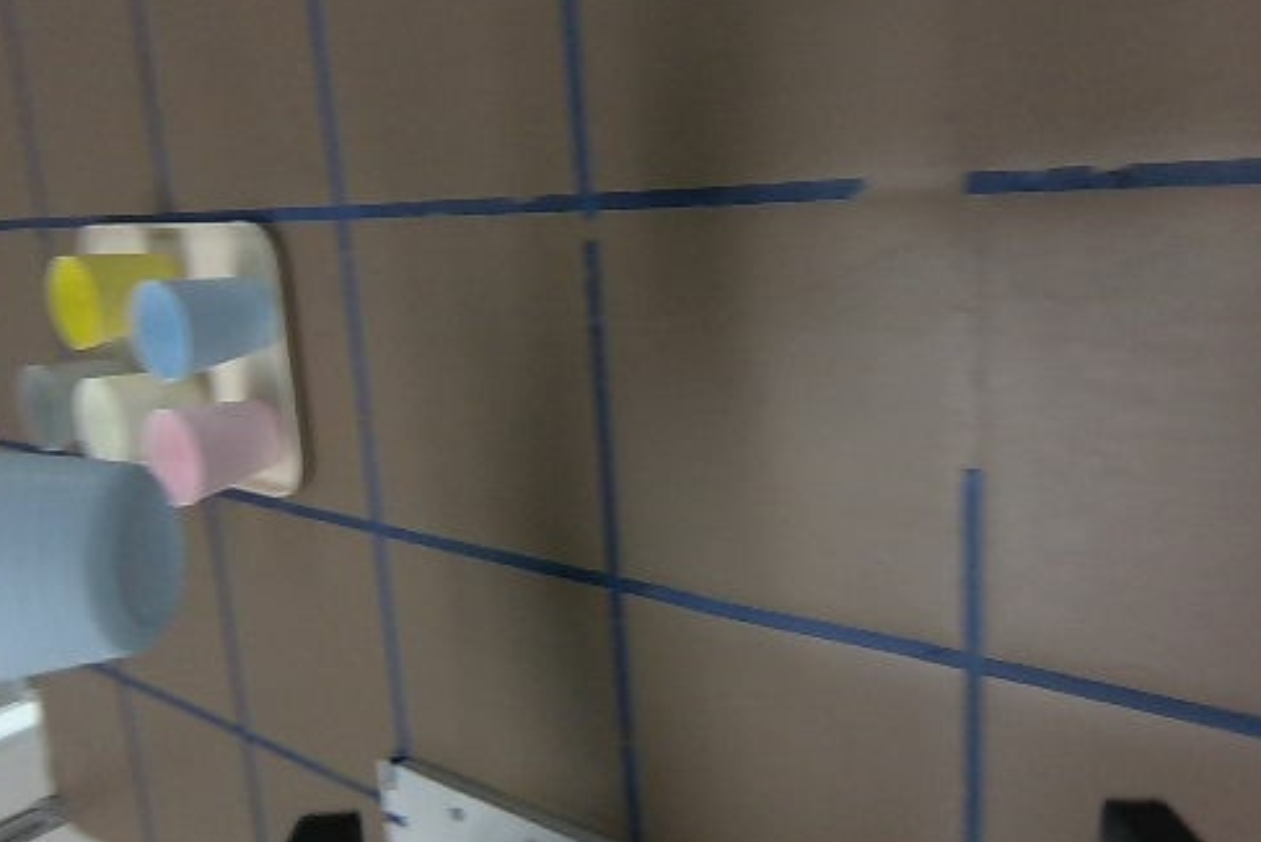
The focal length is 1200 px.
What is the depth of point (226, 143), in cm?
92.0
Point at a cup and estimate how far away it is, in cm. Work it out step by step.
Location: (205, 449)
Endpoints: (209, 404), (219, 489)
Size in pixels = √((219 - 209)² + (489 - 404)²) = 86 px
Actual size ≈ 6.5 cm
Depth = focal length × actual size / size in pixels = 1200 × 6.5 / 86 = 90.7 cm
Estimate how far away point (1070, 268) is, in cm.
53.2
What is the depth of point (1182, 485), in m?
0.524
